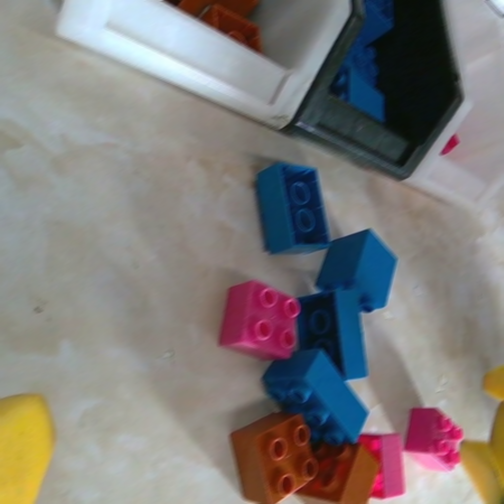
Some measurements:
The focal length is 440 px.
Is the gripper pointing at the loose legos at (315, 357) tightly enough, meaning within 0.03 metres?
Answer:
no
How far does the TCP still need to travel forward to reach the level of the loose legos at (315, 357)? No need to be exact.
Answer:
around 0.10 metres
